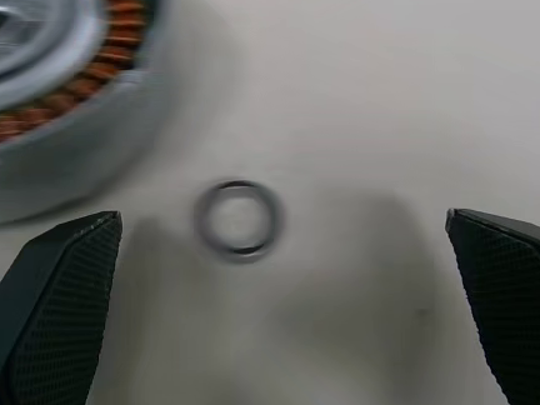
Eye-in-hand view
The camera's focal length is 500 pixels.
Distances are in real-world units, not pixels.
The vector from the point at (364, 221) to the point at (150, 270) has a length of 5.0 cm.
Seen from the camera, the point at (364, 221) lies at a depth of 11.8 cm.
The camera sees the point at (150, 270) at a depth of 10.8 cm.
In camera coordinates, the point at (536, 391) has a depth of 7.8 cm.
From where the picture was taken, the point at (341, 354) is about 10.3 cm away.
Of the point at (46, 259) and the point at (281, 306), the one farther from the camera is the point at (281, 306).
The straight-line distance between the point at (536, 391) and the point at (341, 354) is 3.6 cm.
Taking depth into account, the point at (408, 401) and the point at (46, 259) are 7.1 cm apart.
